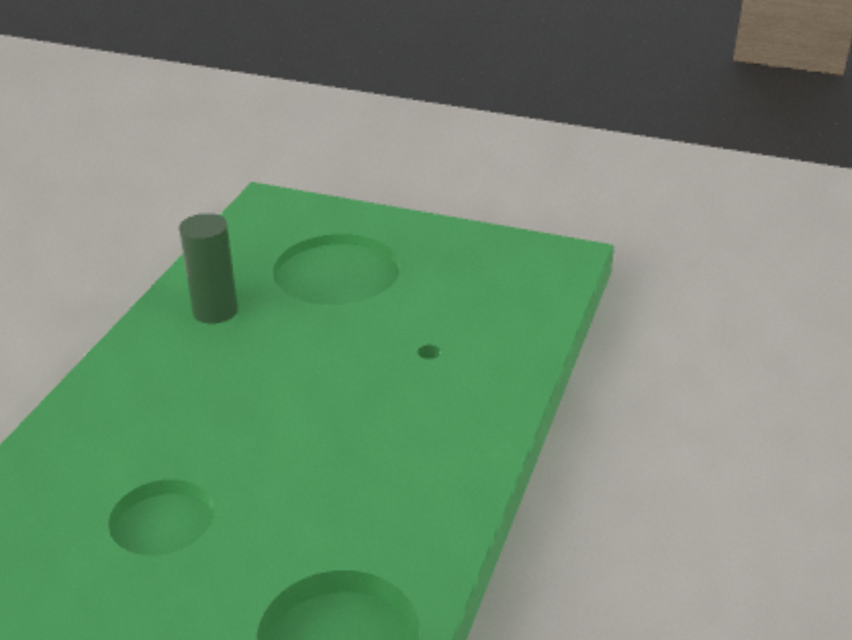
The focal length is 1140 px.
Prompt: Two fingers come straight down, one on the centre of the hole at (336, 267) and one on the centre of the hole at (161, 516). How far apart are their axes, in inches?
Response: 4

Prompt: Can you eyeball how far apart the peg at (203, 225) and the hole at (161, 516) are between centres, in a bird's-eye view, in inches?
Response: 3

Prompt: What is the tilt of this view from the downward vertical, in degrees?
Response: 54

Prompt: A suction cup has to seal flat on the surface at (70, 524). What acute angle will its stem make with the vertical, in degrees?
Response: 0

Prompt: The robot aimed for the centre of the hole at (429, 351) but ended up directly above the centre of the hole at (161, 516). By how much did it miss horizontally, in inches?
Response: 3

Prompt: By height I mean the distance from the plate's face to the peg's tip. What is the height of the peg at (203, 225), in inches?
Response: 1

